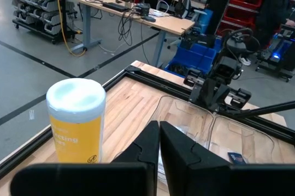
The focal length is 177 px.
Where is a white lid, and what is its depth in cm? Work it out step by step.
Location: (76, 98)
Endpoints: (46, 100), (105, 100)
Span in the image = 105 - 46 = 59 px
Real span ≈ 10.0 cm
Depth = focal length * real span / span in the image = 177 * 10.0 / 59 = 30.0 cm
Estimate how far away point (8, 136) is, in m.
1.401
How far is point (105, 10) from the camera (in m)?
2.070
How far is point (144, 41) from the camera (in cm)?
363.9
